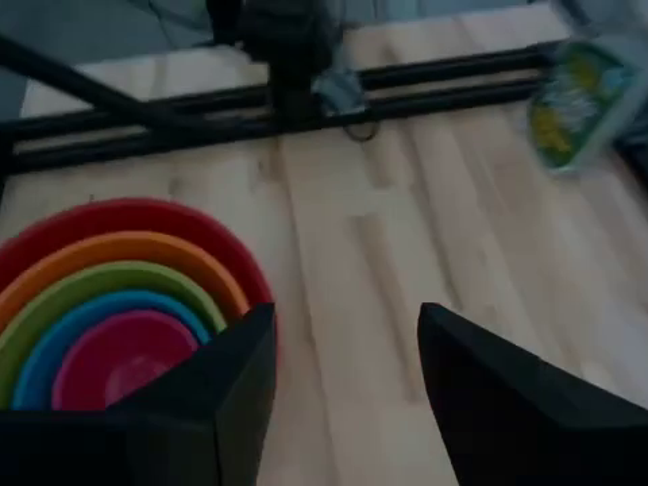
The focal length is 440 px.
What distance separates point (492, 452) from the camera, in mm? Around 73 millimetres.
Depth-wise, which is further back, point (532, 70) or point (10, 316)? Looks like point (532, 70).
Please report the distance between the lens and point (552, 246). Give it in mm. About 469 millimetres from the camera.
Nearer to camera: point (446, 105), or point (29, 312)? Point (29, 312) is closer to the camera.
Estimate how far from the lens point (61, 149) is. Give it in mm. 518 millimetres from the camera.
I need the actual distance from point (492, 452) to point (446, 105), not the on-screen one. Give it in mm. Somewhere around 549 millimetres.
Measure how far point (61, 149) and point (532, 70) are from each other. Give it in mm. Around 612 millimetres.
